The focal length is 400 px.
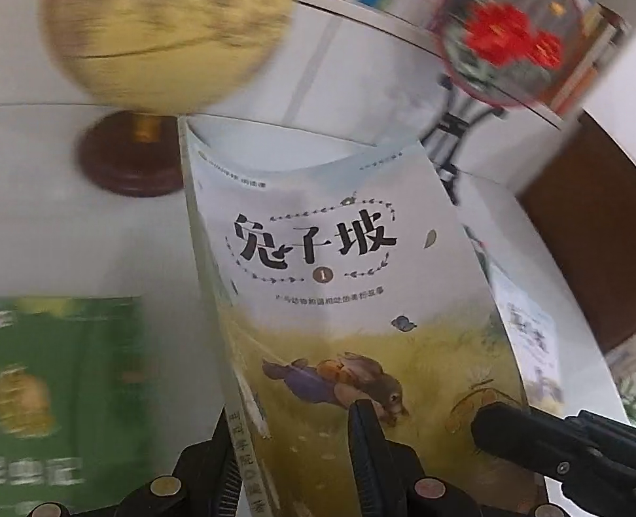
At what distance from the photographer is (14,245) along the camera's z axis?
0.830ft

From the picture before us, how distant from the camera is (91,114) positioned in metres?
0.388

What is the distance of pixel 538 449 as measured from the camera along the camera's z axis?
0.118 metres

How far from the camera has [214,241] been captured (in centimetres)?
14.6

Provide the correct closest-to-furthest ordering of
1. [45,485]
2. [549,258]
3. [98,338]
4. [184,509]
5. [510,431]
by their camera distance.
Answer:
[184,509], [510,431], [45,485], [98,338], [549,258]

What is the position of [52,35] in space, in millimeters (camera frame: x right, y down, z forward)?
(-191, -174, 217)

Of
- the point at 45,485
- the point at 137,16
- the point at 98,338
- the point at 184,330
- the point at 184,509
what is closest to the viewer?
the point at 184,509

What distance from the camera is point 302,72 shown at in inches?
18.29

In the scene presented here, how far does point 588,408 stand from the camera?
0.428 metres

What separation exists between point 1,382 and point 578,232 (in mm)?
819

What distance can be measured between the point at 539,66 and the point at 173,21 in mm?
435

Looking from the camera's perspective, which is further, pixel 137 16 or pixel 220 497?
pixel 137 16

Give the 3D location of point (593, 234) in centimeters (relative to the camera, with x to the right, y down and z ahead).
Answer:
(49.4, -5.8, 59.9)

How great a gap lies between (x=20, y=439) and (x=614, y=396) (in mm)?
726

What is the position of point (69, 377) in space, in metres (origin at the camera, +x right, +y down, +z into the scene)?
(-0.154, 0.070, 0.206)

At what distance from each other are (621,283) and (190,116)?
0.699 metres

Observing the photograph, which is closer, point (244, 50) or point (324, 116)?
point (244, 50)

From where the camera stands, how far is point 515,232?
631 mm

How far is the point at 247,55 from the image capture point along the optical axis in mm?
254

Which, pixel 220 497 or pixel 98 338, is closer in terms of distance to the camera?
pixel 220 497

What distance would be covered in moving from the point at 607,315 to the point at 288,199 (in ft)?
2.108

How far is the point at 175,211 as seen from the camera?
34.5 centimetres

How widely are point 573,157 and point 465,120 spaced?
33.4 cm
